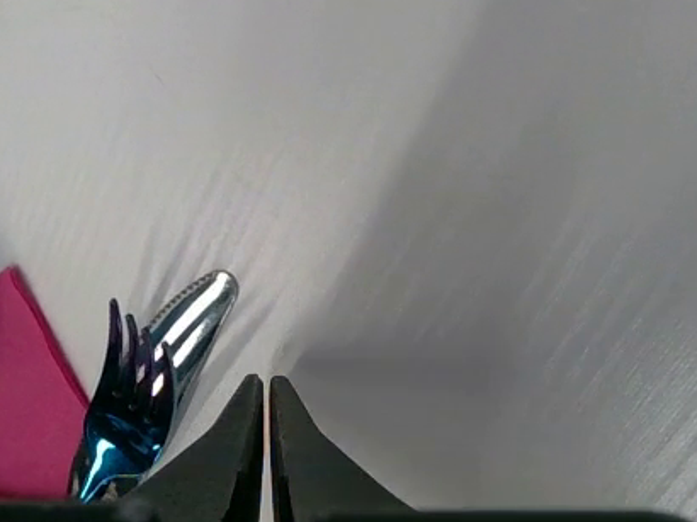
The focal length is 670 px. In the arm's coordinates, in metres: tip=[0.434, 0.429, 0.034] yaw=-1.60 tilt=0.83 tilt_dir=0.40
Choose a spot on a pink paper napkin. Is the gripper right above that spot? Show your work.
Pink paper napkin: pixel (12, 432)
Going straight down, the gripper lands at: (282, 382)
Error right in the image ≈ -0.088 m
Error up in the image ≈ -0.026 m
Image right, in the arm's axes = (cos(yaw), sin(yaw)) = (cos(-1.60), sin(-1.60)) = (-0.029, -1.000)
Image up, in the arm's axes = (-sin(yaw), cos(yaw)) = (1.000, -0.029)
Move = error right * image right + error up * image up = -0.088 * (-0.029, -1.000) + (-0.026) * (1.000, -0.029) = (-0.023, 0.089) m
Goal = tip + move = (0.434, 0.429) + (-0.023, 0.089) = (0.411, 0.518) m
Distance to move = sqrt((-0.023)^2 + 0.089^2) = 0.092 m
Lined up (within 0.02 m)? 0.092 >= 0.02, so no
